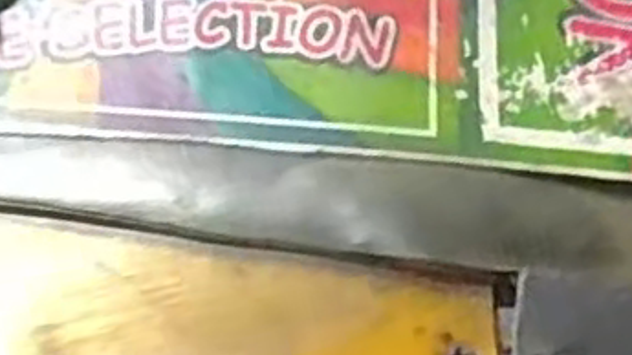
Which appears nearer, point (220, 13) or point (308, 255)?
point (308, 255)

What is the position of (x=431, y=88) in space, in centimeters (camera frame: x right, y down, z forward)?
(2.7, -2.1, 27.5)

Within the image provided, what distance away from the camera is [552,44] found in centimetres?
28.4

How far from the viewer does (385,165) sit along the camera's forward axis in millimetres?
263

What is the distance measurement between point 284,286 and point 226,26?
0.07 metres

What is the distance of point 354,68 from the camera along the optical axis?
27.7 centimetres

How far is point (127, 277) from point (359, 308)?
0.164ft

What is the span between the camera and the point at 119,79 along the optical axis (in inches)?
10.82

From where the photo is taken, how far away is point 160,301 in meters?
0.25

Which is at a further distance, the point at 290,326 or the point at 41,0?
the point at 41,0

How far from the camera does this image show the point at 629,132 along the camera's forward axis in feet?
0.90

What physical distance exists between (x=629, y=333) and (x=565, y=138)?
5.0 centimetres

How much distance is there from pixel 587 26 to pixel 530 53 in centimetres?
1.7

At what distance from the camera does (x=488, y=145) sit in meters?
0.27

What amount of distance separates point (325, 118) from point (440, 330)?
0.06 m

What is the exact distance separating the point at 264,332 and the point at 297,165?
0.127 ft

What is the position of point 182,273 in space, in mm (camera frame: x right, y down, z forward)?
(-29, 21, 252)

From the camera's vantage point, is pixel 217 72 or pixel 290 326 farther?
pixel 217 72

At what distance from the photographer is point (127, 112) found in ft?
0.89

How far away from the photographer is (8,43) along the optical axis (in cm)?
27.8

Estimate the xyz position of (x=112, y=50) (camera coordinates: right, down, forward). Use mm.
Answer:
(-48, -30, 279)
